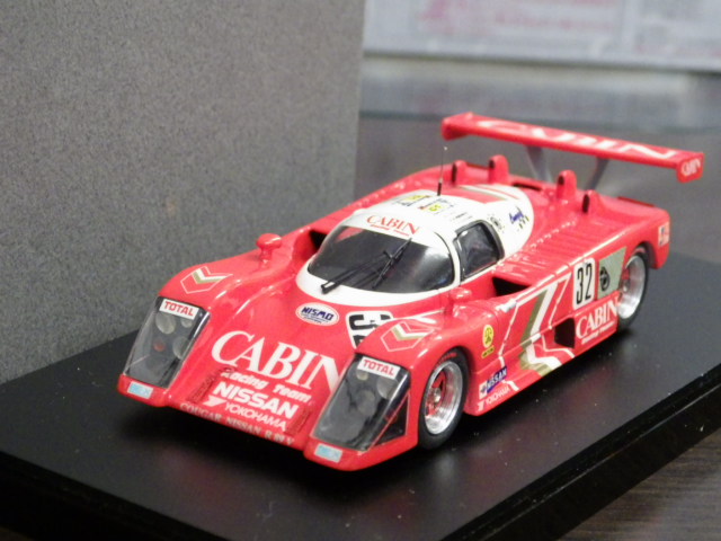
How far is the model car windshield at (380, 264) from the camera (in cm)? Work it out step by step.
Edge pixels: (308, 265), (453, 265)
True size ≈ 2.2 cm
Size in the image = 453 - 308 = 145 px
Focal length ≈ 2140 px
Depth = focal length × true size / size in the image = 2140 × 2.2 / 145 = 32.5 cm
